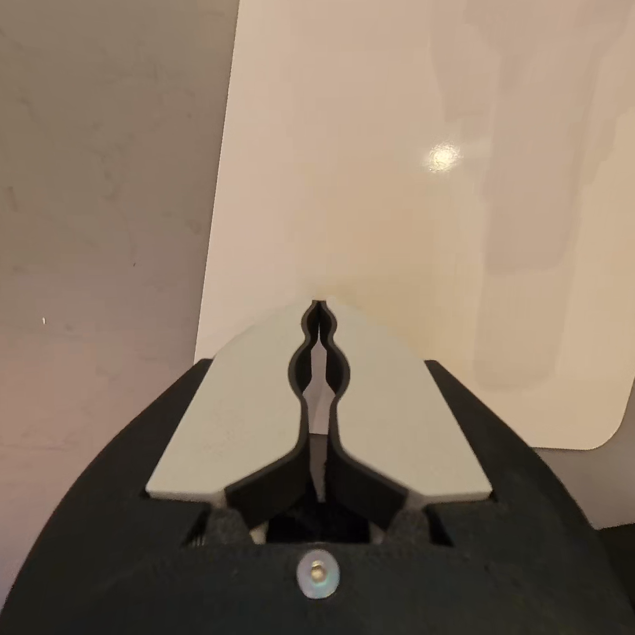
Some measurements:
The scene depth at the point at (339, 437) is 7 centimetres.
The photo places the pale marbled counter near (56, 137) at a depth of 12 centimetres.
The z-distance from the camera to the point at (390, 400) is 8 centimetres.
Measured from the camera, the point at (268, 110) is 13 centimetres away.
